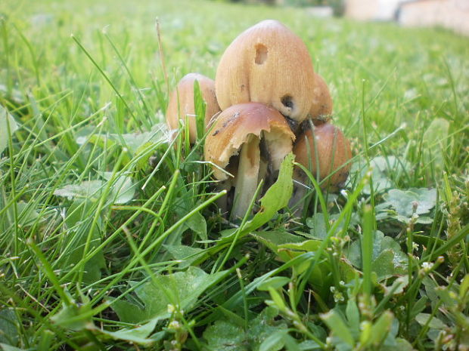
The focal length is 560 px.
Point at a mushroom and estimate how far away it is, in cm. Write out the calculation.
Location: (246, 149)
Opposite edges: (231, 216), (260, 104)
Size in pixels = √((260 − 231)² + (216 − 104)²) = 116 px
Actual size ≈ 3.8 cm
Depth = focal length × actual size / size in pixels = 560 × 3.8 / 116 = 18.3 cm
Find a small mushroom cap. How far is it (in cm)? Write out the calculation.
Location: (267, 70)
Opposite edges: (222, 56), (313, 84)
Size in pixels = √((313 − 222)² + (84 − 56)²) = 95 px
Actual size ≈ 3.2 cm
Depth = focal length × actual size / size in pixels = 560 × 3.2 / 95 = 18.9 cm
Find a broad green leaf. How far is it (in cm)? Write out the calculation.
Location: (169, 294)
Opposite edges: (119, 315), (226, 271)
Size in pixels = √((226 − 119)² + (315 − 271)²) = 116 px
Actual size ≈ 3.3 cm
Depth = focal length × actual size / size in pixels = 560 × 3.3 / 116 = 15.9 cm
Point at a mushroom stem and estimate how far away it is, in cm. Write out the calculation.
Location: (246, 177)
Opposite edges: (239, 217), (254, 135)
Size in pixels = √((254 − 239)² + (217 − 135)²) = 83 px
Actual size ≈ 2.8 cm
Depth = focal length × actual size / size in pixels = 560 × 2.8 / 83 = 18.9 cm
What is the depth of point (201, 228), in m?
0.176
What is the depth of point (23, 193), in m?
0.191
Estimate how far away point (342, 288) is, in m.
0.158
